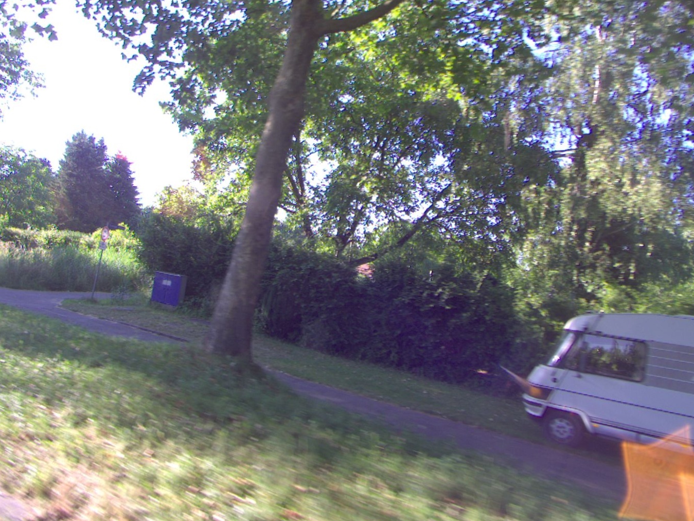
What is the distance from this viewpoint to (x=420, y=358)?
1599 centimetres

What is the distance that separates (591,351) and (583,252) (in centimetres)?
448

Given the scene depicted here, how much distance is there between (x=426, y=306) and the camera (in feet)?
47.9

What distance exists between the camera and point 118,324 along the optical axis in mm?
15006

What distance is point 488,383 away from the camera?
1456 centimetres

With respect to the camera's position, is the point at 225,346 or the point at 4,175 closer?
the point at 225,346

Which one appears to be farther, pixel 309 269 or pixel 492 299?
pixel 309 269

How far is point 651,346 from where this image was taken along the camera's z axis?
9.04 metres

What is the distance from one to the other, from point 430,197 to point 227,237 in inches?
339

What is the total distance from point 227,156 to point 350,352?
1016 centimetres

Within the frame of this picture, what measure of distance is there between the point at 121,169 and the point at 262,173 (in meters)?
68.1

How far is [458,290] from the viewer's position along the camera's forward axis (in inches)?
583

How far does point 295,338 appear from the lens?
58.1 ft

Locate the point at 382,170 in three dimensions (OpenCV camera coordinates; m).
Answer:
(1.25, -3.08, 18.39)

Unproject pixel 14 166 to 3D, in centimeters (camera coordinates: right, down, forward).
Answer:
(-3132, -853, 4648)

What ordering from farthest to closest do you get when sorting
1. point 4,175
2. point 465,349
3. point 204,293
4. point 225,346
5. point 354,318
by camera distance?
point 4,175 → point 204,293 → point 354,318 → point 465,349 → point 225,346

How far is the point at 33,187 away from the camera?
4799cm

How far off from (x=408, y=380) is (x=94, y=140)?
73097 millimetres

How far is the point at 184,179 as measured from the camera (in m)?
24.7

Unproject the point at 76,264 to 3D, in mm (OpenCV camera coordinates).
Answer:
(-13788, 207, 25151)

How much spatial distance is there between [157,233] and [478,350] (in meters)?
13.2

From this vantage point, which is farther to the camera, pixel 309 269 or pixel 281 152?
pixel 309 269

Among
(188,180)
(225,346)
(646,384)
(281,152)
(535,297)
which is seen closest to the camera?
(225,346)
